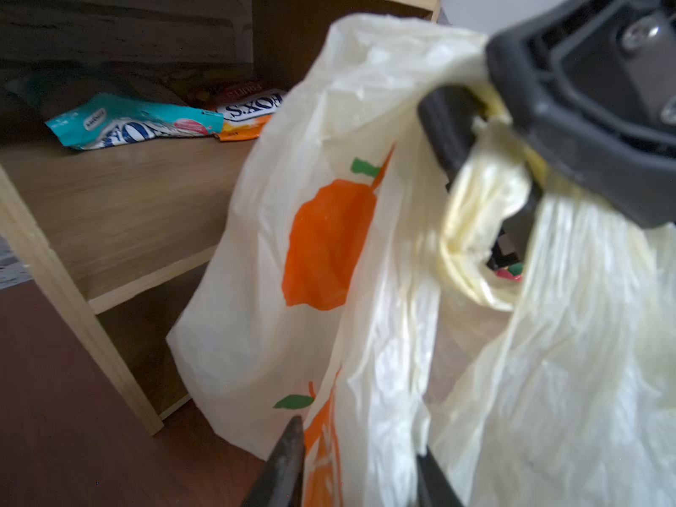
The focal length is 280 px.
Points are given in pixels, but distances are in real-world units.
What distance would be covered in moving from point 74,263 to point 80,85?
0.180 meters

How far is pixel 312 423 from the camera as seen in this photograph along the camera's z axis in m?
0.081

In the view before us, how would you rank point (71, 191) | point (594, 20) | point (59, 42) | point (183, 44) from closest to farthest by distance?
point (594, 20) < point (71, 191) < point (59, 42) < point (183, 44)

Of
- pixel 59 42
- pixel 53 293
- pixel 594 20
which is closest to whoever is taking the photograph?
pixel 594 20

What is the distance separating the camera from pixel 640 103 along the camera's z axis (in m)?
0.069

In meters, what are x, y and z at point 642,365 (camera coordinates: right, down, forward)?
(0.078, 0.027, 0.068)

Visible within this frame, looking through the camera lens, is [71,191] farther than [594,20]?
Yes

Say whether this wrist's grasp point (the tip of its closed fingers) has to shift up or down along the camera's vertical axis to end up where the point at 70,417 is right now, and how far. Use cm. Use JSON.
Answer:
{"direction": "down", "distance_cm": 8.6}

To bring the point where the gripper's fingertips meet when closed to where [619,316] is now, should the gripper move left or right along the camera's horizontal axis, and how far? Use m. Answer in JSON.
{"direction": "right", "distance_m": 0.064}

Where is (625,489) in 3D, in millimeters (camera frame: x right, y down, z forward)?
(77, 59, 70)

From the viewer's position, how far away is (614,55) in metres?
0.071

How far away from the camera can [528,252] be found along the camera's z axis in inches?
2.47

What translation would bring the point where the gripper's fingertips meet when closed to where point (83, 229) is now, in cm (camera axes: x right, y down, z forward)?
(-17.0, -6.9, 10.3)

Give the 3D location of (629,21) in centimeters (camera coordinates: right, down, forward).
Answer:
(7.3, -5.4, 7.0)

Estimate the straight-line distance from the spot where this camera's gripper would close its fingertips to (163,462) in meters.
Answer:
0.253

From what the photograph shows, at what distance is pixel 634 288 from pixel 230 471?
0.307 metres

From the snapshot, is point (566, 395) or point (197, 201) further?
point (197, 201)

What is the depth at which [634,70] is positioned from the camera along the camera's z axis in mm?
70

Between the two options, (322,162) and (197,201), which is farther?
(197,201)

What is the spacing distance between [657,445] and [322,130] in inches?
4.75

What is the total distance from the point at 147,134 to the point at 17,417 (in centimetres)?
26.4

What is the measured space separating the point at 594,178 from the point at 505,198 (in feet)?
0.057

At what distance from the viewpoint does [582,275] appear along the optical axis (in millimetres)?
63

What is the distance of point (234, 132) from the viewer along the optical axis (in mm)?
317

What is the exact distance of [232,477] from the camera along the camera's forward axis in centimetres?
25.1

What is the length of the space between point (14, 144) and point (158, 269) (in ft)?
0.633

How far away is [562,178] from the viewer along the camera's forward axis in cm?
5.9
